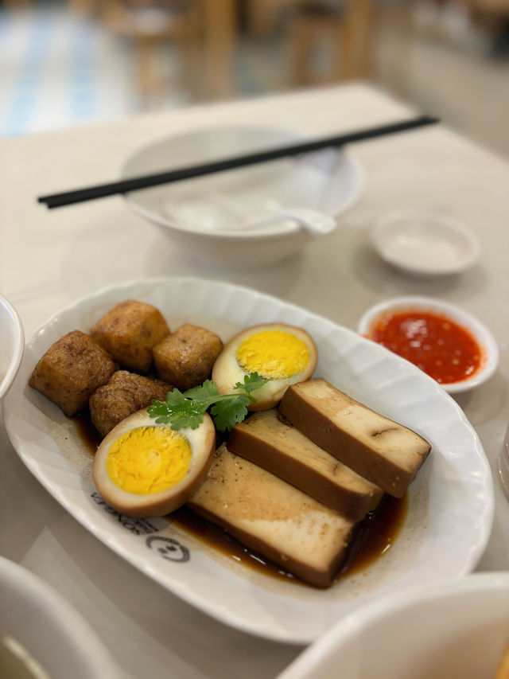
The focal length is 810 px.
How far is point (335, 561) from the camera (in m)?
0.328
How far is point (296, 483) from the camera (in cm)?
35.8
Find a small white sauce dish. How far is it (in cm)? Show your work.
Location: (451, 314)
Edge pixels: (378, 303), (497, 360)
Size in pixels = √((497 - 378)² + (360 - 303)²) = 132 px
Physical size ≈ 7.3 cm
Depth = focal length · physical size / size in pixels = 810 · 7.3 / 132 = 44.8 cm
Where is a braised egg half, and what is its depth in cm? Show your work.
Location: (151, 465)
Edge pixels: (94, 482), (215, 442)
Size in pixels = √((215 - 94)² + (482 - 442)²) = 127 px
Physical size ≈ 5.5 cm
Depth = focal length · physical size / size in pixels = 810 · 5.5 / 127 = 35.1 cm
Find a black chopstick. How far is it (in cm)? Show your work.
Location: (228, 163)
Edge pixels: (40, 201), (435, 119)
Size in pixels = √((435 - 40)² + (201 - 119)²) = 403 px
Physical size ≈ 24.9 cm
Depth = focal length · physical size / size in pixels = 810 · 24.9 / 403 = 50.0 cm
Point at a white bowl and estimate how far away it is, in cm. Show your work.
Location: (241, 193)
Edge pixels: (126, 196), (360, 193)
Size in pixels = √((360 - 126)² + (196 - 193)²) = 234 px
Physical size ≈ 15.6 cm
Depth = focal length · physical size / size in pixels = 810 · 15.6 / 234 = 54.0 cm
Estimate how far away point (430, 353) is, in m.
0.435
